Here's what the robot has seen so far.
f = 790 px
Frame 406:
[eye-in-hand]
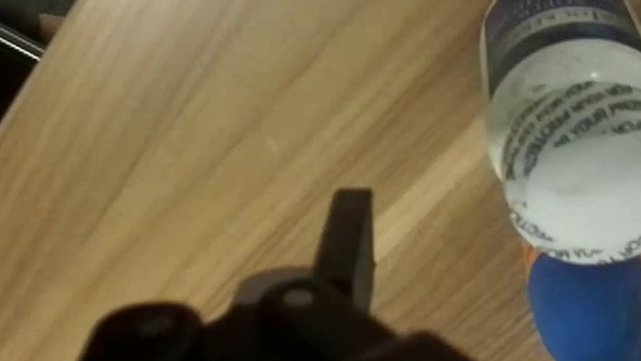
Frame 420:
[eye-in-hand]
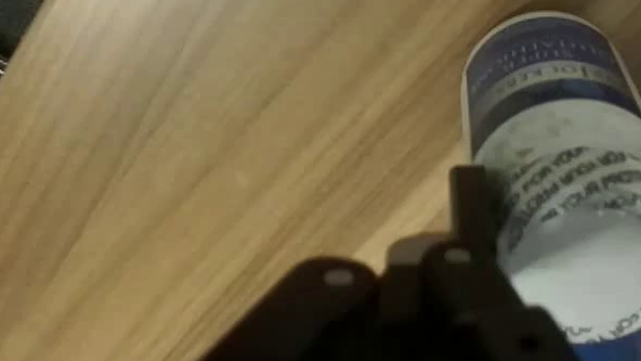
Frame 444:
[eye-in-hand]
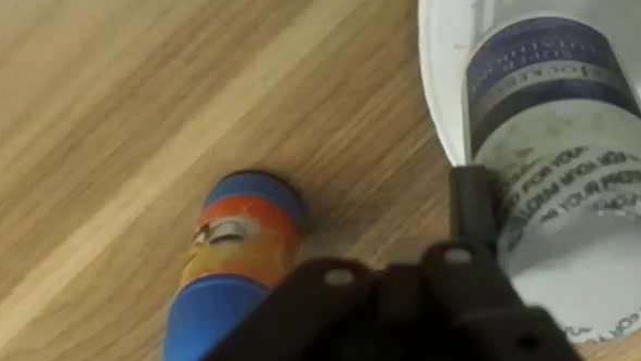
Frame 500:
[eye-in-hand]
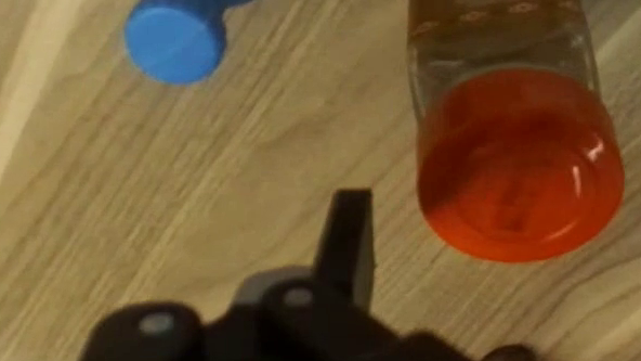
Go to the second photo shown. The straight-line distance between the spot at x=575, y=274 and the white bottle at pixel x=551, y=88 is 1.7 in.
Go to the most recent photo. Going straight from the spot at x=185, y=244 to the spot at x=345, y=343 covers 9.6 in.
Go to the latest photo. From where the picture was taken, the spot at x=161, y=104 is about 11.6 in away.
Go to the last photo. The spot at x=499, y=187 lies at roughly 6.3 in from the camera.
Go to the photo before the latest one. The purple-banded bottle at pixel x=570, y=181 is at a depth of 5.8 in.
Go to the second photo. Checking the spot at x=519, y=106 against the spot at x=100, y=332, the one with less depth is the spot at x=519, y=106.
